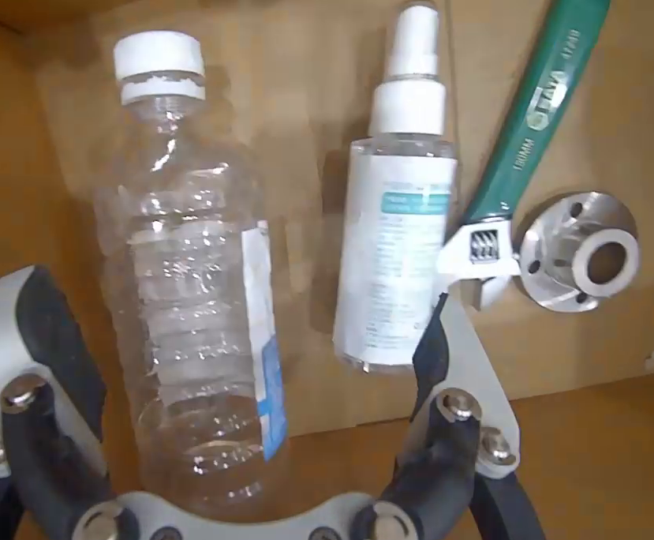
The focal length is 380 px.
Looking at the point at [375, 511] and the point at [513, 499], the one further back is the point at [513, 499].
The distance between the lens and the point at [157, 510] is 5.6 cm.
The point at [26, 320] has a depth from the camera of 7.7 cm.
